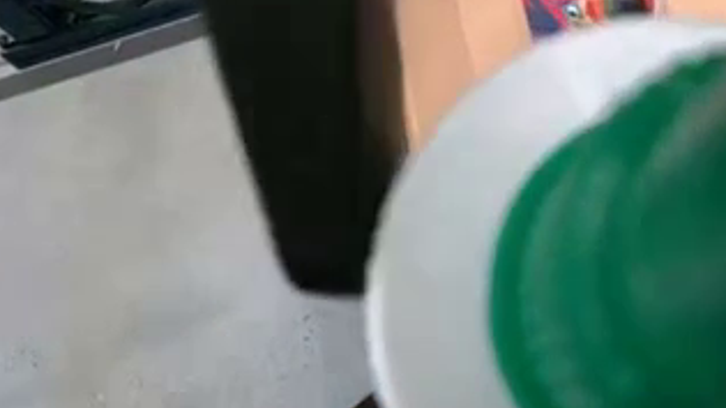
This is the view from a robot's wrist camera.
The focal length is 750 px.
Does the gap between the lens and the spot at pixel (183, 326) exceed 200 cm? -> no
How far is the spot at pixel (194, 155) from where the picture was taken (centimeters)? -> 170.8 cm
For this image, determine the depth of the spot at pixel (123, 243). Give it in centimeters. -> 165.8 cm
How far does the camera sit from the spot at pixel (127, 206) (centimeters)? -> 170.4 cm
